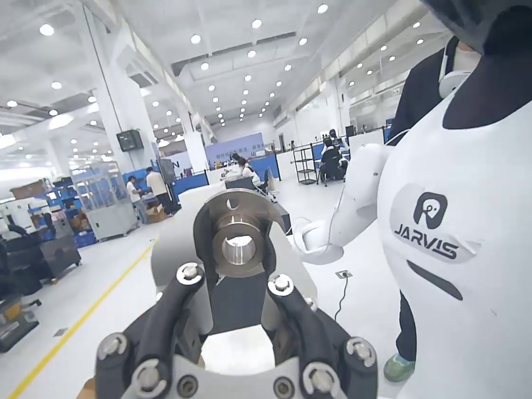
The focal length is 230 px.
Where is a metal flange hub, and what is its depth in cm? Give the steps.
Position in the image: (235, 246)
Endpoints: (232, 189), (257, 274)
Size in pixels = sqrt((257 - 232)^2 + (274 - 189)^2) = 89 px
Actual size: about 5.2 cm
Depth = focal length * actual size / size in pixels = 230 * 5.2 / 89 = 13.4 cm
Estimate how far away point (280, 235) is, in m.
0.117
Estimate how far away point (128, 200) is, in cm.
615.1
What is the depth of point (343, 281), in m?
2.095
